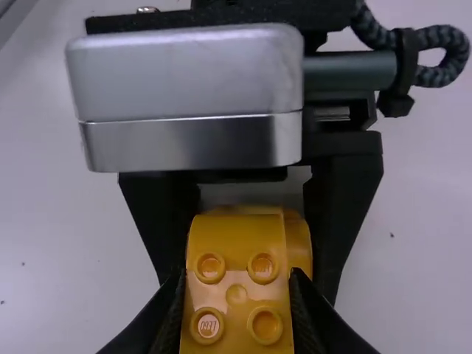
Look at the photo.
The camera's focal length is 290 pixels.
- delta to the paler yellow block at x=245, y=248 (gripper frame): 0.2 cm to the right, 1.2 cm up, 0.4 cm forward
